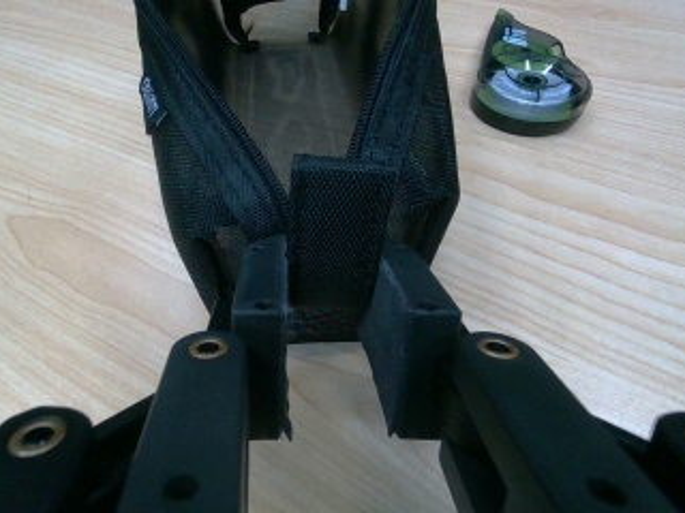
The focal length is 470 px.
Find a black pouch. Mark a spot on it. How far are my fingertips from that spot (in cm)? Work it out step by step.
Where the fingertips would meet: at (316, 283), depth ≈ 11.2 cm
Black pouch: at (298, 122), depth ≈ 22.0 cm
Ahead = object depth - fingertip depth = 22.0 - 11.2 = 10.8 cm
Right of the fingertips ≈ 0.0 cm
Down from the fingertips ≈ -7.0 cm
Distance = √(ahead² + right² + down²) = √(10.8² + 0.0² + (-7.0)²) = 12.9 cm
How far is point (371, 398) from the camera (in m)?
0.138
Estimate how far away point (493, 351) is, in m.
0.072
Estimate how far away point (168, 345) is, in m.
0.153
